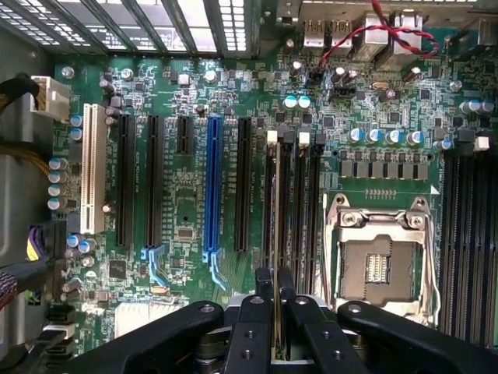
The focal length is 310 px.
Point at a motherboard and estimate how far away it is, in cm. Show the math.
Position in the image: (236, 164)
Endpoints: (52, 206), (443, 177)
Span in pixels = sqrt((443 - 52)^2 + (206 - 177)^2) = 392 px
Physical span ≈ 26.9 cm
Distance = focal length * physical span / span in pixels = 310 * 26.9 / 392 = 21.3 cm
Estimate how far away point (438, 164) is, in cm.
21.1
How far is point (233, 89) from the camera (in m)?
0.213
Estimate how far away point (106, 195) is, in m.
0.214
